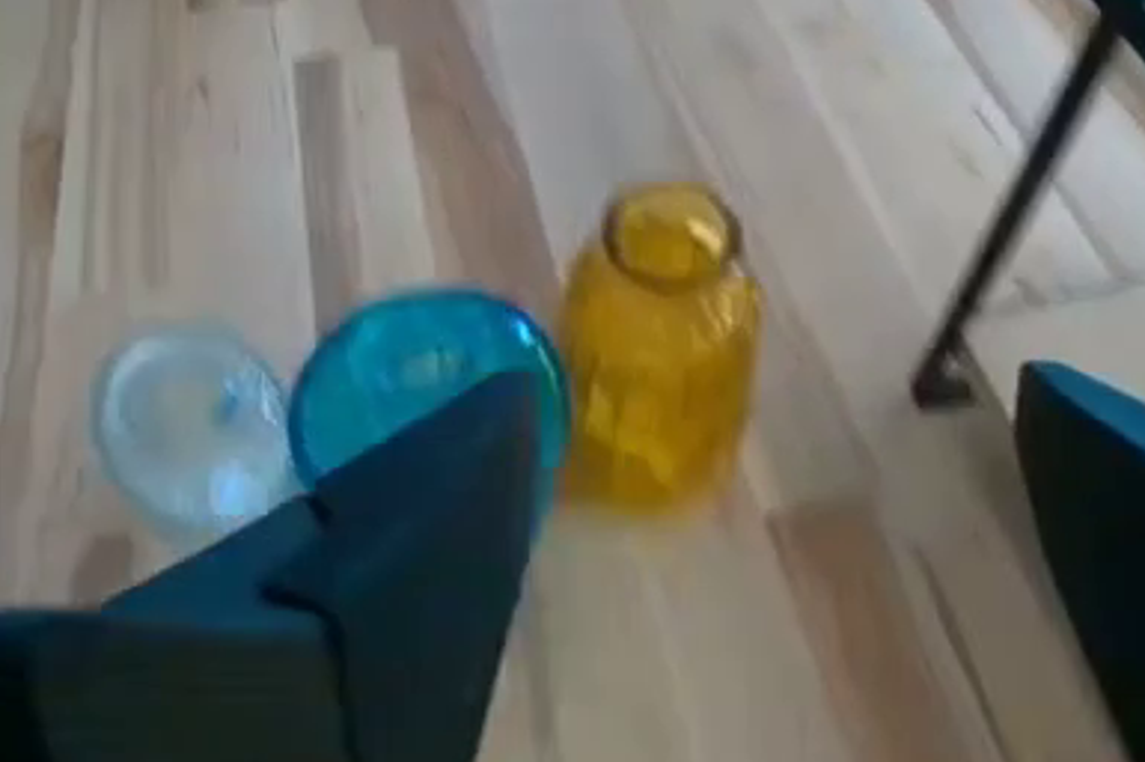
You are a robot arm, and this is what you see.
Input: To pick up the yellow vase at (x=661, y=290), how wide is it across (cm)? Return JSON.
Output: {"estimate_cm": 5.2}
